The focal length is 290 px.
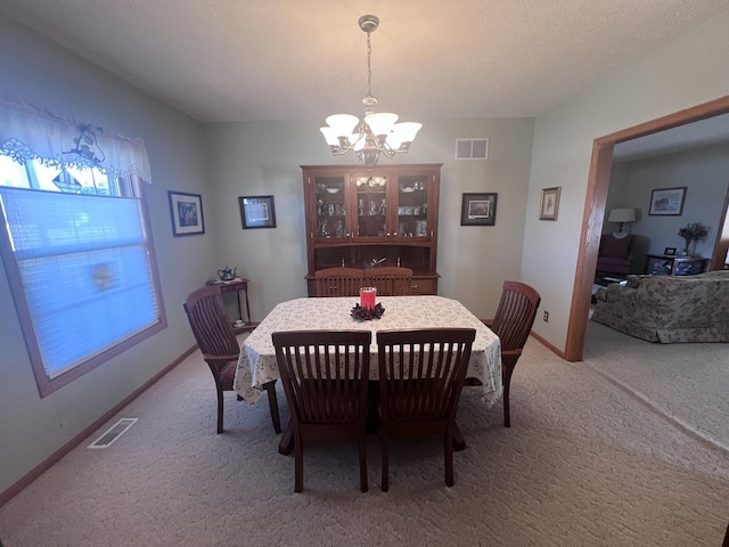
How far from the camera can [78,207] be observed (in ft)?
6.38

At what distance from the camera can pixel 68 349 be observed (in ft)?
6.04

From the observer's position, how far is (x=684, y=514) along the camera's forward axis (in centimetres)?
137

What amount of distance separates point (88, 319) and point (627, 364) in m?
4.47

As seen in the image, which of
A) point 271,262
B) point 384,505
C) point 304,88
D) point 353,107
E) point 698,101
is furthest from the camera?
point 271,262

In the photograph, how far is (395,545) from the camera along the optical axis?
1.27 meters

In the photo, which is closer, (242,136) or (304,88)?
(304,88)

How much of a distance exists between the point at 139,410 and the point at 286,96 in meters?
2.87

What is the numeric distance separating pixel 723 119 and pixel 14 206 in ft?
20.8

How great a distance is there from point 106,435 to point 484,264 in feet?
12.8

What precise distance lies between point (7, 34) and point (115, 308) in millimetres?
1674

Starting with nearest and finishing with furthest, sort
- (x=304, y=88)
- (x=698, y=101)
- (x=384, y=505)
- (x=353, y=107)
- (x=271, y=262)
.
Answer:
(x=384, y=505)
(x=698, y=101)
(x=304, y=88)
(x=353, y=107)
(x=271, y=262)

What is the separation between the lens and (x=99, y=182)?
6.89 feet

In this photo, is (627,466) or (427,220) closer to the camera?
(627,466)

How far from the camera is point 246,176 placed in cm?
346

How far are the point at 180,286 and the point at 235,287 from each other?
56 centimetres

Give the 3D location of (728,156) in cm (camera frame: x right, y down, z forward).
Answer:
(570, -183, 450)

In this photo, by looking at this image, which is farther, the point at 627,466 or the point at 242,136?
the point at 242,136

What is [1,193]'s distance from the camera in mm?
1513

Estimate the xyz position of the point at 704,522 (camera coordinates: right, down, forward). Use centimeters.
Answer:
(157, 115, 133)

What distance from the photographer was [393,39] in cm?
179

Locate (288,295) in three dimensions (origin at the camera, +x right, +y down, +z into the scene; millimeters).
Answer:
(-994, 291, 3775)

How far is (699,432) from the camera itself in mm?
1853
